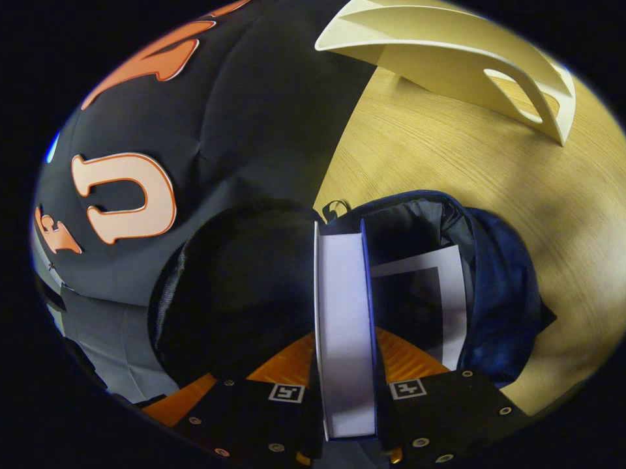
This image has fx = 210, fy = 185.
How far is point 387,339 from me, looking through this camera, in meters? It's roughly 0.111m from the lens.
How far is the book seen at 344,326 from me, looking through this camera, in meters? It's roughly 0.106m from the lens.
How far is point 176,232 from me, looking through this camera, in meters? It's roughly 0.463m from the lens.
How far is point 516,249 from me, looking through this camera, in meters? It's roughly 0.107m from the lens.
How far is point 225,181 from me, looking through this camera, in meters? It's roughly 0.429m from the lens.
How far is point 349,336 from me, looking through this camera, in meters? It's roughly 0.102m from the lens.
